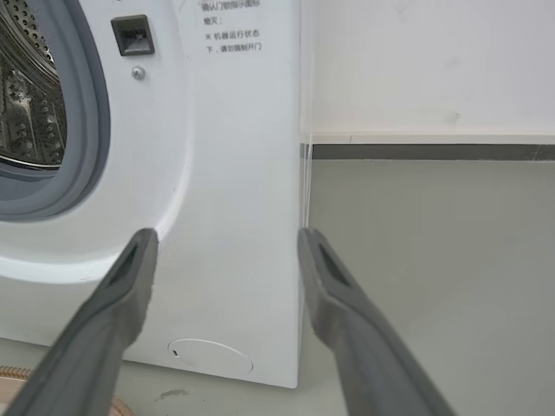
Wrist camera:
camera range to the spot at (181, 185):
0.262 m
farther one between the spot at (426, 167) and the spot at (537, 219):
the spot at (426, 167)
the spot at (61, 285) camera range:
0.378 m
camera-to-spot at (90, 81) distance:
0.228 m
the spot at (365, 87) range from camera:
0.818 m
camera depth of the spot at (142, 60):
0.218 m
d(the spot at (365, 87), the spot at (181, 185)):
0.660 m
